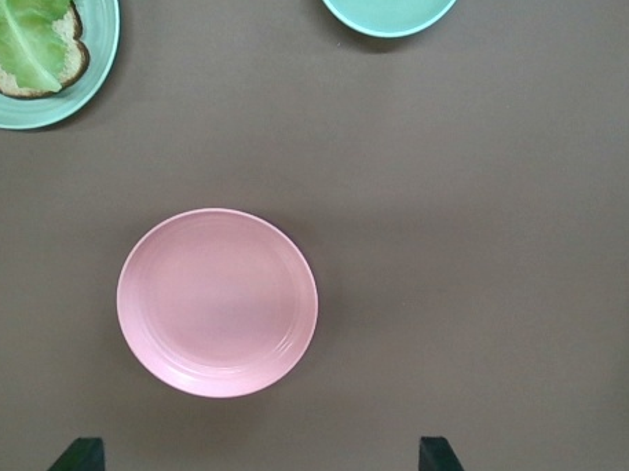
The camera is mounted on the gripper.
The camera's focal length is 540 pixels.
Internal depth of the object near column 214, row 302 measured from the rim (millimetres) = 21
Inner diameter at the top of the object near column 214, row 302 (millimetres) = 187
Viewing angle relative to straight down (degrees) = 13
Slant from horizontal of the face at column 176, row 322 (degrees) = 2
